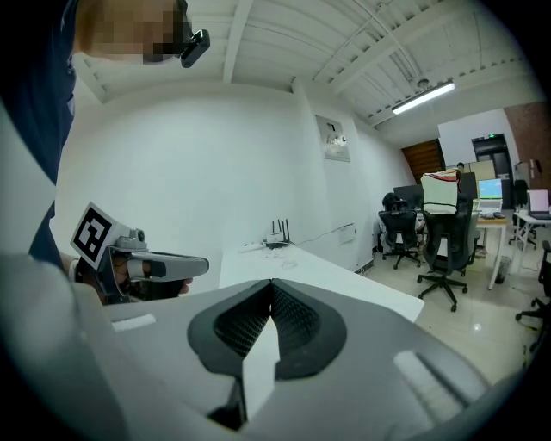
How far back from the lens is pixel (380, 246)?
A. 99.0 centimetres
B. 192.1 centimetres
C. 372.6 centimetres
B. 192.1 centimetres
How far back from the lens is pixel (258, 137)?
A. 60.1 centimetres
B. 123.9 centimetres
B. 123.9 centimetres
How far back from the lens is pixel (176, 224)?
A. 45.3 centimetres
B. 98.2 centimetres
B. 98.2 centimetres
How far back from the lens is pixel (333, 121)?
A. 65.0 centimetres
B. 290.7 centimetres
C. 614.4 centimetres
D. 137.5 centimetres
D. 137.5 centimetres
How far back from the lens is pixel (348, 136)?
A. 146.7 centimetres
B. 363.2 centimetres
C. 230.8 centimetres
A. 146.7 centimetres
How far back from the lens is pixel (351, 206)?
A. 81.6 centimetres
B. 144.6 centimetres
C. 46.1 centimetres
B. 144.6 centimetres
